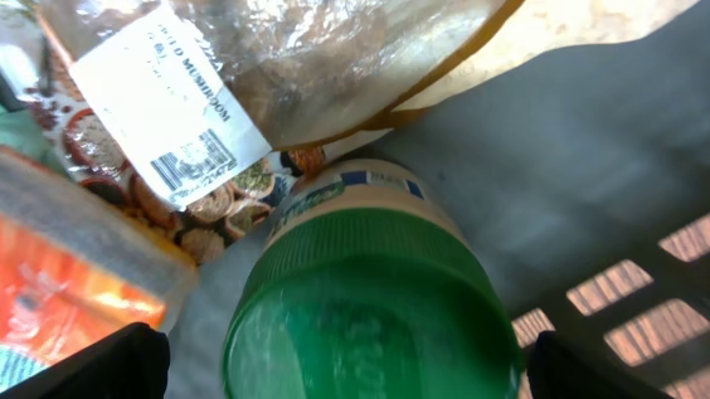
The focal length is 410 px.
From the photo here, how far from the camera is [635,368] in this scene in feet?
0.400

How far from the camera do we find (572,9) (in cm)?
13.3

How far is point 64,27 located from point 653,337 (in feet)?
0.625

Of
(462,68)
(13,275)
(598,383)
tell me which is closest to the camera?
(598,383)

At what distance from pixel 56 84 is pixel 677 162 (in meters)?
0.213

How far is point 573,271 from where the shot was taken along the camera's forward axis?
162 millimetres

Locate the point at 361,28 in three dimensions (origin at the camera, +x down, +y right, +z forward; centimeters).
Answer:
(-4.9, 0.2, 11.8)

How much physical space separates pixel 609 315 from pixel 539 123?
7.1 cm

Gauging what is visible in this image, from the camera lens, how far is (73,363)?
70mm

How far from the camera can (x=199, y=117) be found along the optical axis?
115 mm

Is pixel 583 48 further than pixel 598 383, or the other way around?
pixel 583 48

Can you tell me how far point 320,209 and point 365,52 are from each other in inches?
2.05

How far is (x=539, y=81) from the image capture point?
148mm

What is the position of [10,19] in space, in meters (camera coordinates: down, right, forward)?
(-0.050, -0.096, 0.111)

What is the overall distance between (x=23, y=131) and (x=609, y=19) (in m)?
0.206

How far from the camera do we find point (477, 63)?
140 millimetres

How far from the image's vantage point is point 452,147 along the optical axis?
157 millimetres

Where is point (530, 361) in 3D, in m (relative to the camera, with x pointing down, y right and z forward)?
(0.039, 0.042, 0.098)

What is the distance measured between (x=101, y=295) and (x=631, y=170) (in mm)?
186

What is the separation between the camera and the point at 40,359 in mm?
121

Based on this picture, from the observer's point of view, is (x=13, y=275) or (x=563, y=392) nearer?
(x=563, y=392)

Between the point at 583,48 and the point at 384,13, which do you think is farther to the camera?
the point at 583,48

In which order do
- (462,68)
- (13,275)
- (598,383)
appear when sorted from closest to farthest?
(598,383) → (13,275) → (462,68)
